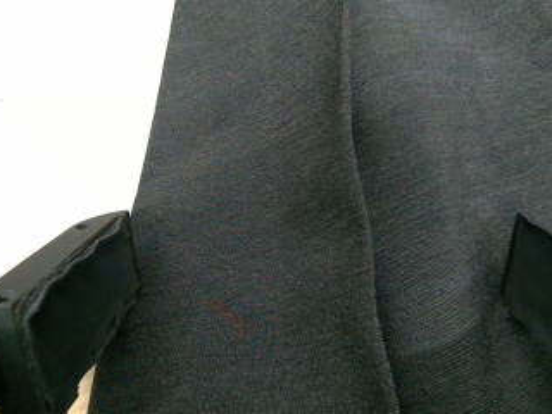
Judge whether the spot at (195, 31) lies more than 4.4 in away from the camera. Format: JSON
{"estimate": true}
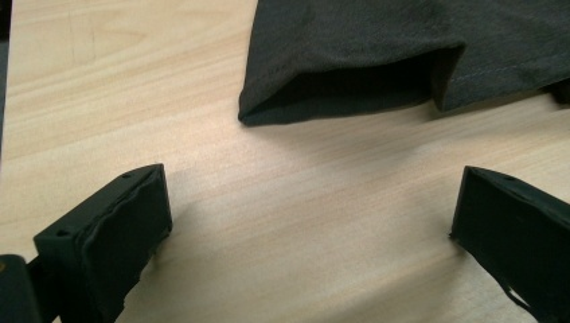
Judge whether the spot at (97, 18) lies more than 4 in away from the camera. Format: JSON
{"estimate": true}
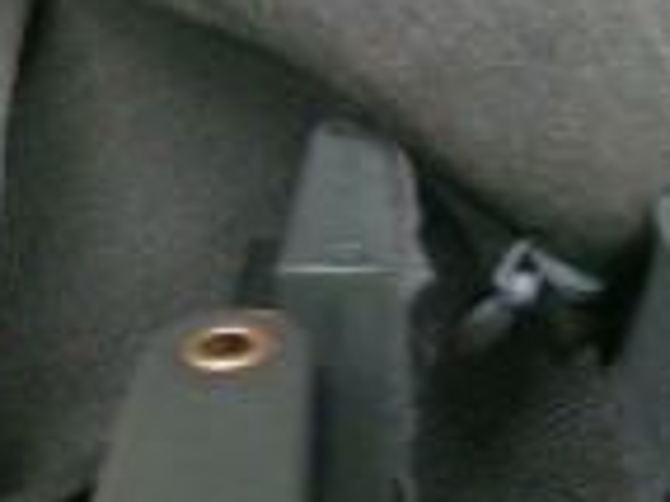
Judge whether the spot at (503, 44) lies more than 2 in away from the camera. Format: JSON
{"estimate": true}
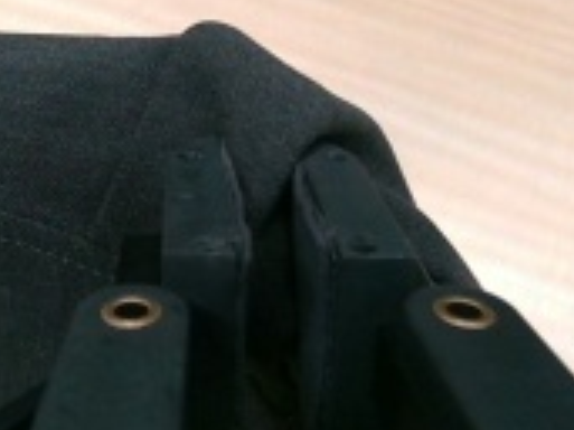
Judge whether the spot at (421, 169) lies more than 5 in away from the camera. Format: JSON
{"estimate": true}
